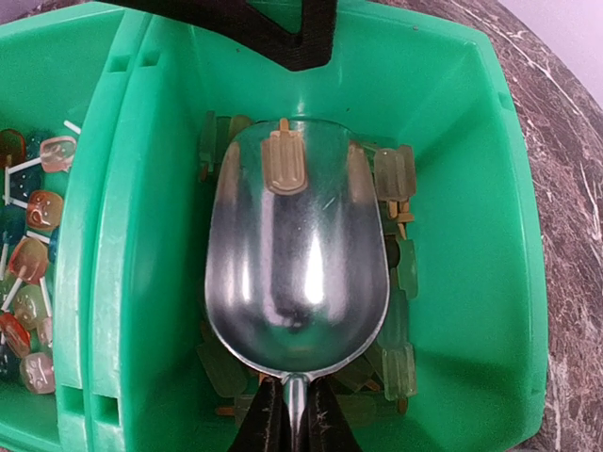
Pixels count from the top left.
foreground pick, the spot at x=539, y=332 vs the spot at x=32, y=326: the spot at x=539, y=332
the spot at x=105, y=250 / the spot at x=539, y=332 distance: 4.6 inches
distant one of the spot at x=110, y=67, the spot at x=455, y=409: the spot at x=455, y=409
